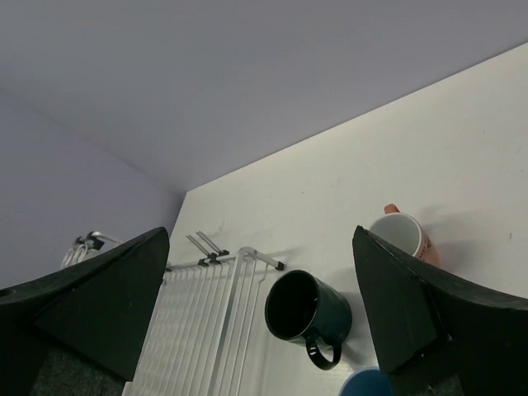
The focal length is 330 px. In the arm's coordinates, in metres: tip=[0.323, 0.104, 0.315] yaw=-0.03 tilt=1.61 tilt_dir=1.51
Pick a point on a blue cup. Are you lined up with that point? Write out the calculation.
Blue cup: pixel (367, 381)
Where the gripper would land if lowered straight down: (480, 372)
Offset right in the picture ≈ -0.073 m
Offset up in the picture ≈ -0.012 m
Picture right, in the arm's axes = (cos(yaw), sin(yaw)) = (cos(-0.03), sin(-0.03)) = (1.000, -0.030)
Picture up, in the arm's axes = (-sin(yaw), cos(yaw)) = (0.030, 1.000)
Move = offset right · picture right + offset up · picture up = -0.073 · (1.000, -0.030) + (-0.012) · (0.030, 1.000) = (-0.073, -0.010) m
Target = tip + move = (0.323, 0.104) + (-0.073, -0.010) = (0.250, 0.094) m
Length of the move = √((-0.073)² + (-0.010)²) = 0.074 m
Lined up (within 0.02 m)? 0.074 ≥ 0.02, so no
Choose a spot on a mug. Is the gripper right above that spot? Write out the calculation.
Mug: pixel (305, 311)
Where the gripper would land if lowered straight down: (480, 372)
Offset right in the picture ≈ -0.192 m
Offset up in the picture ≈ 0.111 m
Picture right, in the arm's axes = (cos(yaw), sin(yaw)) = (cos(-0.03), sin(-0.03)) = (1.000, -0.030)
Picture up, in the arm's axes = (-sin(yaw), cos(yaw)) = (0.030, 1.000)
Move = offset right · picture right + offset up · picture up = -0.192 · (1.000, -0.030) + 0.111 · (0.030, 1.000) = (-0.189, 0.117) m
Target = tip + move = (0.323, 0.104) + (-0.189, 0.117) = (0.134, 0.221) m
Length of the move = √((-0.189)² + 0.117²) = 0.222 m
Lined up (within 0.02 m)? 0.222 ≥ 0.02, so no
